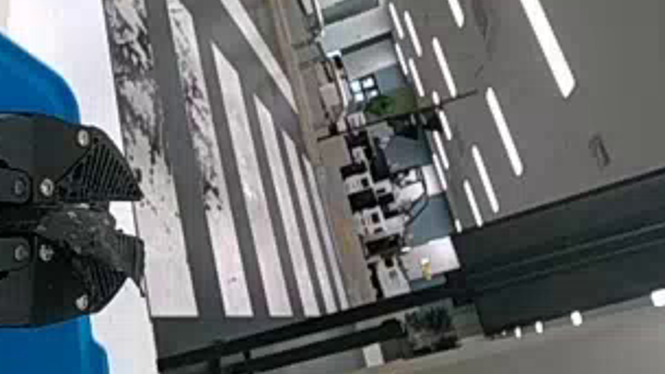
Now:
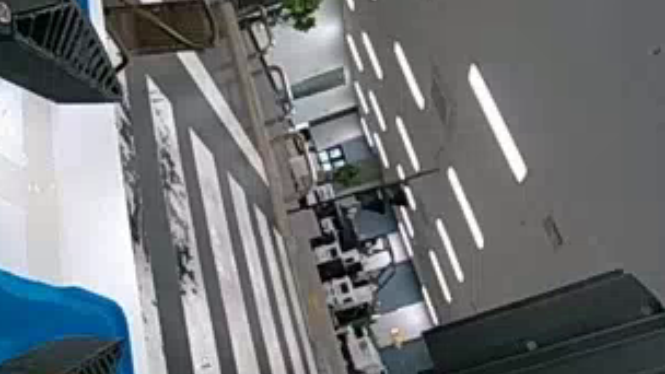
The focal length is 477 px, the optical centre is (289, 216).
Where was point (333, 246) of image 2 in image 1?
[364, 176]
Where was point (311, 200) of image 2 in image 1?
[342, 126]
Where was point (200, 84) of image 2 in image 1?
[224, 1]
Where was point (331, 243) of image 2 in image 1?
[362, 173]
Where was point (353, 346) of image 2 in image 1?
[383, 275]
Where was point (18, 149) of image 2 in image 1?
out of view
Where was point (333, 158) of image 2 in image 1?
[366, 88]
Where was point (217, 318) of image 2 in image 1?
[244, 237]
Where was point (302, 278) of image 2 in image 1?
[333, 208]
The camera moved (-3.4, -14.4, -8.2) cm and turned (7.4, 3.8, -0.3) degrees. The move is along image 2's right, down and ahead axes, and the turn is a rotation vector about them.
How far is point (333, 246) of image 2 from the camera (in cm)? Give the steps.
Same point in image 1: (364, 176)
Lens distortion: small
With the camera's turn undone = (364, 176) rotated by (-7.4, -3.8, 0.3) degrees = (332, 238)
Shift in y = 238 - 246 = -8 px, too small to triangulate
Depth by eye ≈ 802.4 cm
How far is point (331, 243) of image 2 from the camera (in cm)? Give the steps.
Same point in image 1: (362, 173)
Lens distortion: small
With the camera's turn undone = (362, 173) rotated by (-7.4, -3.8, 0.3) degrees = (330, 235)
Shift in y = 235 - 243 = -8 px, too small to triangulate
Depth by eye ≈ 798.9 cm
